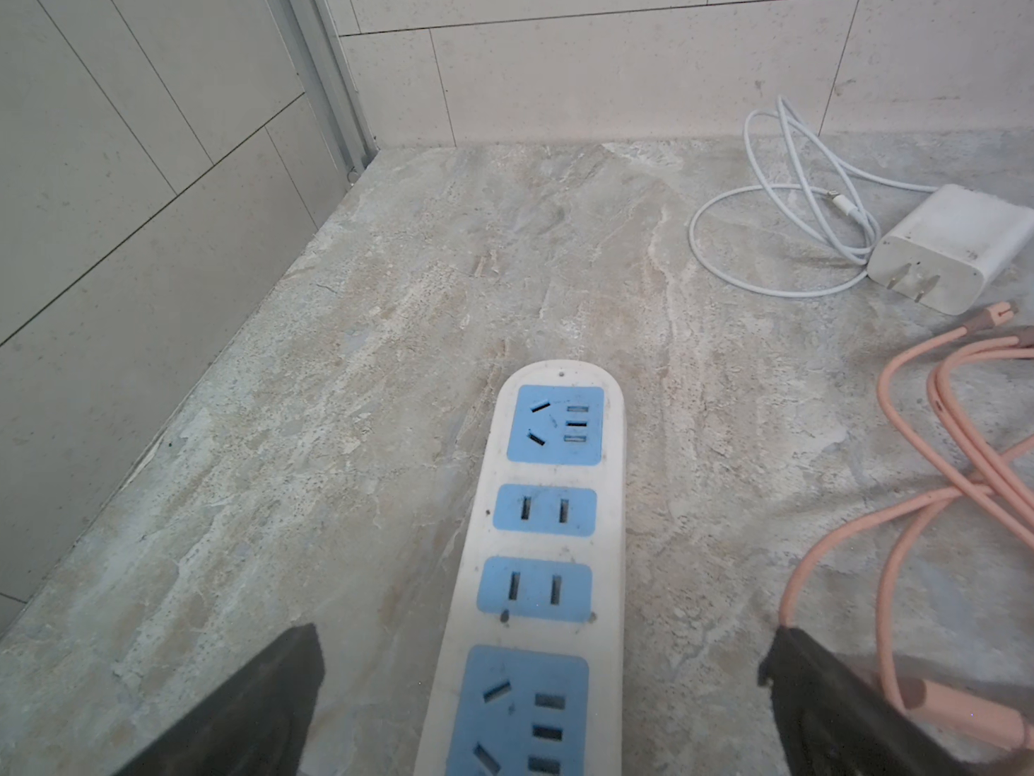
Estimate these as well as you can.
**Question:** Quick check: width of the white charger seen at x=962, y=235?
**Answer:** 6.3 cm

